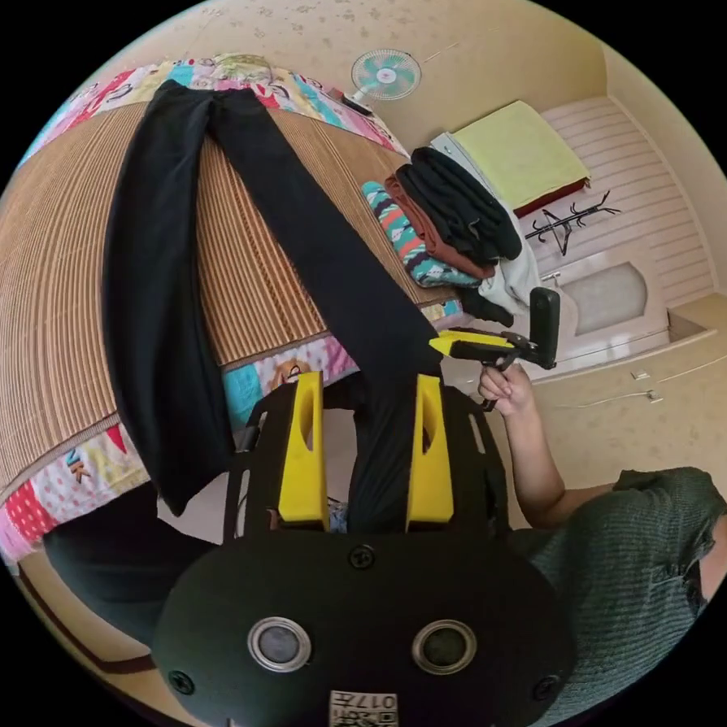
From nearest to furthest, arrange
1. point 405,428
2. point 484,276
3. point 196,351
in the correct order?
point 196,351
point 405,428
point 484,276

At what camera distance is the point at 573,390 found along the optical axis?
1.046 metres

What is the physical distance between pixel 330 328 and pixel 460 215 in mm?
398

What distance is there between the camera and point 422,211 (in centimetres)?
48.9

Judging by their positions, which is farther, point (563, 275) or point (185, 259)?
point (563, 275)

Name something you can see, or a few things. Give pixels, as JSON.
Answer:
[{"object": "bed", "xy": [52, 306]}]

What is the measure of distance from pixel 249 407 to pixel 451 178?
24.55 inches

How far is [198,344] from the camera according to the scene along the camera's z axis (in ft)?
0.728

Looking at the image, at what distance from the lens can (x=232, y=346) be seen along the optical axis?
0.839 ft

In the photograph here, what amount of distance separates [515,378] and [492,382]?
0.044m

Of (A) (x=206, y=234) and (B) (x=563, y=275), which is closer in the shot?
(A) (x=206, y=234)

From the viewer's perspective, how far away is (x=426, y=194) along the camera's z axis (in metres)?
0.480

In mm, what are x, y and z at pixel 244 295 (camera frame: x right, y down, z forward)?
(-163, -94, 286)

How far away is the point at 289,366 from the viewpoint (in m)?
0.303

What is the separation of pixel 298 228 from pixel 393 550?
43.9cm

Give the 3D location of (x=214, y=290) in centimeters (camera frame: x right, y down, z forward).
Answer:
(-19.6, -9.8, 26.0)

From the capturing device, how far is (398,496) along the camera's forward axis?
39.5 cm

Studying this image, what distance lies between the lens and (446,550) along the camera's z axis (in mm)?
43
